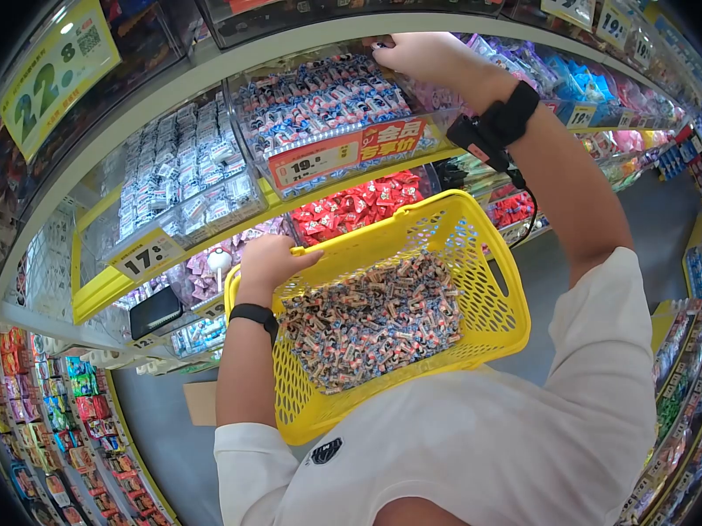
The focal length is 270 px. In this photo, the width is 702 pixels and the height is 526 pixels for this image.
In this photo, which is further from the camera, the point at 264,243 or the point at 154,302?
the point at 154,302

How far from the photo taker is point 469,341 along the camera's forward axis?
21.41 inches

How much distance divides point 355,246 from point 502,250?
10.33 inches

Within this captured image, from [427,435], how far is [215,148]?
0.410 metres

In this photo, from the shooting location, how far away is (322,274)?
0.524 meters

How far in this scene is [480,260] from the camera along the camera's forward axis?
0.477 meters

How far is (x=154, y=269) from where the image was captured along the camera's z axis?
0.284 m

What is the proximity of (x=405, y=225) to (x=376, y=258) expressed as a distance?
107mm

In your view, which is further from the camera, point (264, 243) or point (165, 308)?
point (165, 308)

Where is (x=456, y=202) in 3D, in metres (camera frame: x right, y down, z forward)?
(0.191, -0.112, 0.456)

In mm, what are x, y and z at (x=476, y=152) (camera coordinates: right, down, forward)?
(126, -114, 235)

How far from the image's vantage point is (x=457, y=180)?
1.588 feet

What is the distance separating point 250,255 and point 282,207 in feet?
0.338

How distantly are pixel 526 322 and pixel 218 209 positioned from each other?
1.619ft

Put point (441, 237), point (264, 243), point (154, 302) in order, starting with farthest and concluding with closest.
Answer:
point (154, 302) → point (441, 237) → point (264, 243)

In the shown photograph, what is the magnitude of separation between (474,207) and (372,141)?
25.6cm

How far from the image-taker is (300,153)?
0.814ft

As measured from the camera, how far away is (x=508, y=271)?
41.2cm

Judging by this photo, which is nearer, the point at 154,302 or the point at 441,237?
the point at 441,237

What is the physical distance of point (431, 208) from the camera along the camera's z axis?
456mm

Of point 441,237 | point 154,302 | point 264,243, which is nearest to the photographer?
point 264,243

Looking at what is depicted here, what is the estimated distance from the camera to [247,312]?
352 millimetres

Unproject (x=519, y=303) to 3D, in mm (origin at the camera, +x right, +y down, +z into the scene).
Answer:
(290, 68, 394)
